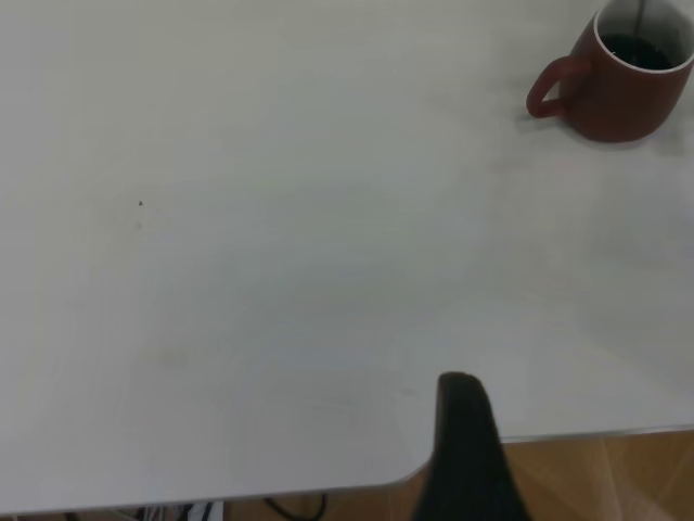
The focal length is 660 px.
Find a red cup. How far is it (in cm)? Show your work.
Pixel: (625, 81)
Endpoints: (579, 38), (666, 119)
Size in the image = sqrt((666 - 579)**2 + (119 - 38)**2) = 119 px
Physical size ~ 9.9 cm
Distance = focal length * physical size / size in the image = 660 * 9.9 / 119 = 54.9 cm
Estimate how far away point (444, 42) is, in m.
0.624
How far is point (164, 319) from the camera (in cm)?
50.1
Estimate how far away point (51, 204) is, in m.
0.545
